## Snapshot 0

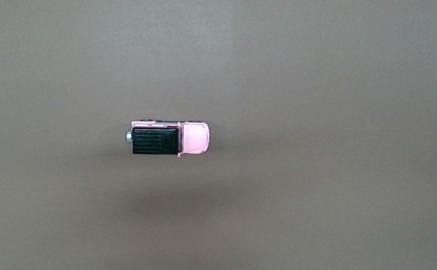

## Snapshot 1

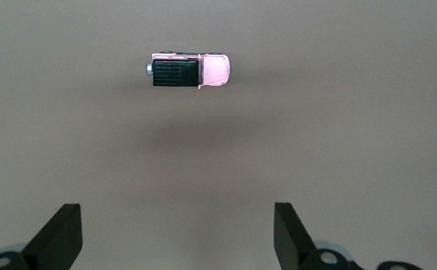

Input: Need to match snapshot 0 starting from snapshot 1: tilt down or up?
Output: Up.
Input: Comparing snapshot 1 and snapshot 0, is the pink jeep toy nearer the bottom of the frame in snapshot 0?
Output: Yes.
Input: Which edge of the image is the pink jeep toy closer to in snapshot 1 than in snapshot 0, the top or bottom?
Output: Top.
